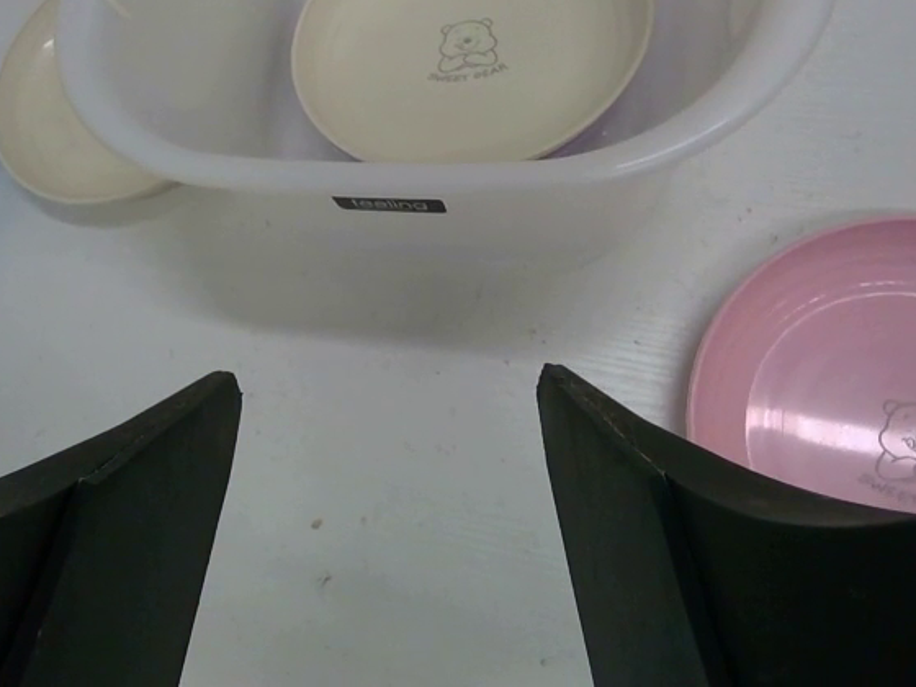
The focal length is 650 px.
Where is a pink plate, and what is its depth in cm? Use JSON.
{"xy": [812, 367], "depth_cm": 29.8}
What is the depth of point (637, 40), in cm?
32.9
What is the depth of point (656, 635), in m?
0.079
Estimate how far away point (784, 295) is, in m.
0.303
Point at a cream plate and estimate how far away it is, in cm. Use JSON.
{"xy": [478, 28], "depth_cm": 37.4}
